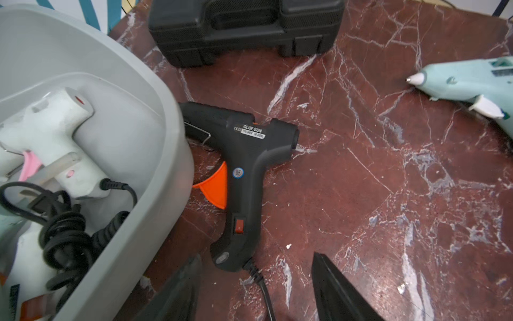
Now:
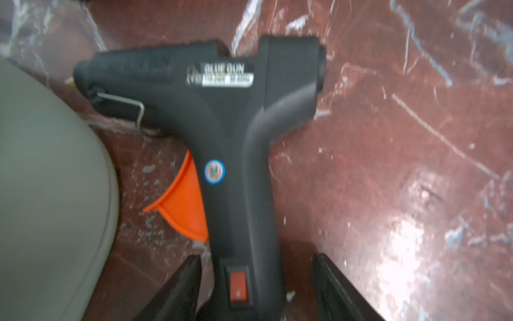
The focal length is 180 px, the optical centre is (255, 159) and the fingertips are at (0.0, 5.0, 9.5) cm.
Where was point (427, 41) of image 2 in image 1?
[364, 125]
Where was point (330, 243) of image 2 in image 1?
[312, 218]
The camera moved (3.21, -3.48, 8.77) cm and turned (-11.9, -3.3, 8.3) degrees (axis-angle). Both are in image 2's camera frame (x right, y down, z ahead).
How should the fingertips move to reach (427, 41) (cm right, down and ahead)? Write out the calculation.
Match in image 1: (364, 125)
Lens distortion: small
With the camera's turn undone = (364, 125) rotated by (11.9, 3.3, -8.3) degrees = (378, 63)
Disparity in x = 378 - 427 = -49 px
Pixels from centre = 378 - 255 = 123 px
Depth = (focal length · move right - pixels from centre · move ahead) / disparity = (180 · 3.21 - 123 · 8.77) / (-49) = (577.8 - 1078.71) / (-49) = -500.91 / (-49) = 10.2 cm
Right of the camera ≈ 9.8 cm
Down from the camera ≈ -6.3 cm
From the fingertips = (right, down, depth) - fingertips = (9.8, -6.3, 10.2) - (0.0, 5.0, 9.5) = (9.8, -11.3, 0.7) cm
Between the fingers? no
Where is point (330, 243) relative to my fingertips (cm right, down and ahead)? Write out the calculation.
Match in image 1: (312, 218)
Lens distortion: small
With the camera's turn undone = (312, 218) rotated by (11.9, 3.3, -8.3) degrees = (326, 170)
Disparity in y = 170 - 243 = -73 px
Pixels from centre = 170 - 159 = 11 px
Depth = (focal length · move down - pixels from centre · move ahead) / disparity = (180 · (-3.48) - 11 · 8.77) / (-73) = (-626.4 - 96.47) / (-73) = -722.87 / (-73) = 9.9 cm
Right of the camera ≈ 4.1 cm
Down from the camera ≈ 4.3 cm
From the fingertips = (right, down, depth) - fingertips = (4.1, 4.3, 9.9) - (0.0, 5.0, 9.5) = (4.1, -0.7, 0.4) cm
Between the fingers? maybe
